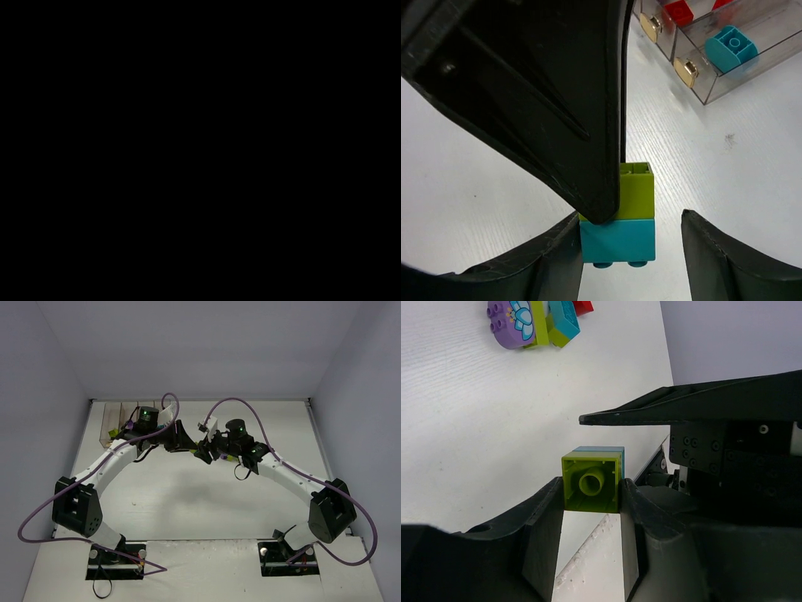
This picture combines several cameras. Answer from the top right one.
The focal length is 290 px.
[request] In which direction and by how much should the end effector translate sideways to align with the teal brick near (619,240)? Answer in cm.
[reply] Left 0.6 cm
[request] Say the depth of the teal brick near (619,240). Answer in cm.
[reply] 12.4 cm
